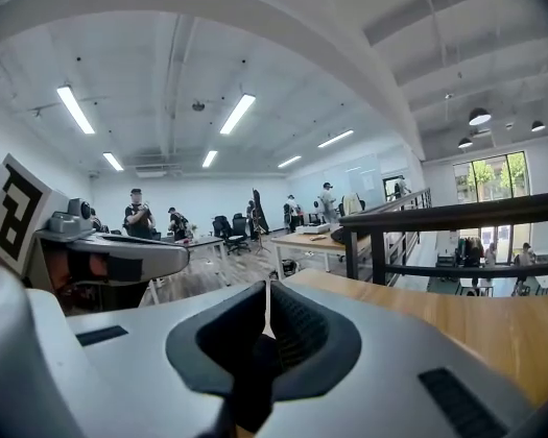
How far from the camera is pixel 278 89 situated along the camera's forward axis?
2.754 meters

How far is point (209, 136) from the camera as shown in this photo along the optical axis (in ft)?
13.395

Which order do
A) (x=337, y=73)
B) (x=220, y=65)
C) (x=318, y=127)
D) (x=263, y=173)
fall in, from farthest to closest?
(x=263, y=173)
(x=318, y=127)
(x=220, y=65)
(x=337, y=73)

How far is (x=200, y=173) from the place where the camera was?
5.001m

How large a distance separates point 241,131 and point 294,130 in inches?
70.17

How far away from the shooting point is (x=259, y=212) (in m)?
3.805

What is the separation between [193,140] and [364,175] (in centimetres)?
542.6

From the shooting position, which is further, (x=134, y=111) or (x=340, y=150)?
(x=340, y=150)

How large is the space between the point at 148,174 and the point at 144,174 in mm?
135

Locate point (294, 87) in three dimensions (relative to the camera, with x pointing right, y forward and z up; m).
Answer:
(0.480, 2.748, 2.858)

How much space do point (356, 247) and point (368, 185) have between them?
462.5 cm

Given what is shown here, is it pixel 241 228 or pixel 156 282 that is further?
pixel 241 228

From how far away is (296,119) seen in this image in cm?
408.6

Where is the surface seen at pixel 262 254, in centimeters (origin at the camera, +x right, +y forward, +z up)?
(-28.0, 383.9, -89.0)

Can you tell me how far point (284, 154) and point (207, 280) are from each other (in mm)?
5654

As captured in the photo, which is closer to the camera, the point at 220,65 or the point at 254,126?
the point at 220,65

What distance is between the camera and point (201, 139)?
4.122 metres

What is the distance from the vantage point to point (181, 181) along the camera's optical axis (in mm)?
4829

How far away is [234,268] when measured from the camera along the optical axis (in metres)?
3.121

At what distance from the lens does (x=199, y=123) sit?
3373 millimetres

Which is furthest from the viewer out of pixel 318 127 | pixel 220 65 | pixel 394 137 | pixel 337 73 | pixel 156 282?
pixel 318 127

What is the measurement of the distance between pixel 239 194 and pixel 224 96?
3.586 metres

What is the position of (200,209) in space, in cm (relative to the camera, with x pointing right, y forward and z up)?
(-253.7, 514.5, 32.1)
